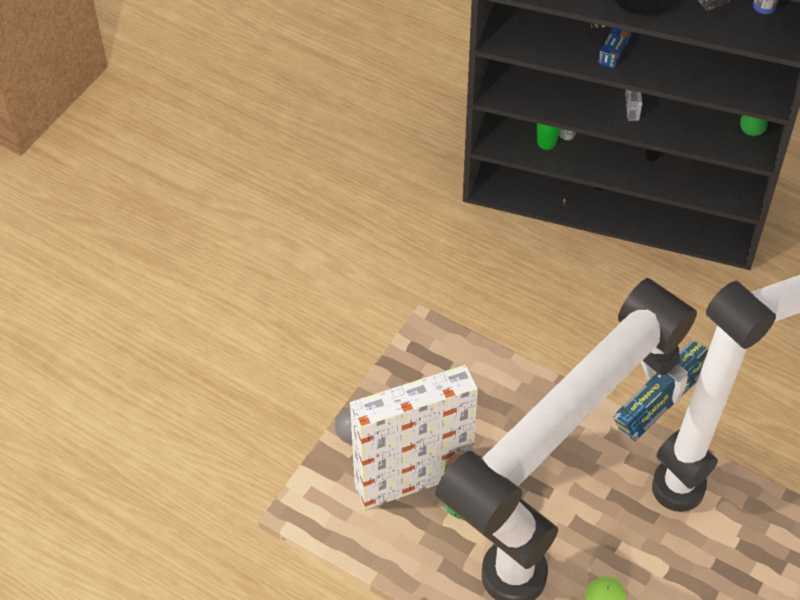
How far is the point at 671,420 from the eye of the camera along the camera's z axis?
3.909 meters

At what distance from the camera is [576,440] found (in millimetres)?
2862

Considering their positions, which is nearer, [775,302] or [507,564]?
[775,302]

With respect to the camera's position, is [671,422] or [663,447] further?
[671,422]

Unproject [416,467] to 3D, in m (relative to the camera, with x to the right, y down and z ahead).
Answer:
(0.028, 0.287, 2.731)

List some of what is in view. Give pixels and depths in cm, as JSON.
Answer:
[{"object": "box", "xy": [411, 434], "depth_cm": 263.2}]

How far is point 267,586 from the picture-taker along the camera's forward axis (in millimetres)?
3661

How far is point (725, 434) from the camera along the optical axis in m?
3.886

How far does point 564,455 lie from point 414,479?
282mm

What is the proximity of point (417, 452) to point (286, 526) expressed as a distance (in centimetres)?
27.5

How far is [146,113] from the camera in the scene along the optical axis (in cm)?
448.7

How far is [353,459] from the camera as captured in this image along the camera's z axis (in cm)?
273.2

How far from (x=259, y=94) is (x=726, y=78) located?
4.577 ft

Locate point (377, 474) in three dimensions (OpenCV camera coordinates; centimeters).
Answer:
(-3.8, 29.5, 269.9)

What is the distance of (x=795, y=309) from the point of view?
242.5 cm

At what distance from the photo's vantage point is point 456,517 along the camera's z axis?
108.93 inches

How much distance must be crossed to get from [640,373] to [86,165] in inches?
63.40

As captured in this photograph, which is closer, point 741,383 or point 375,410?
point 375,410
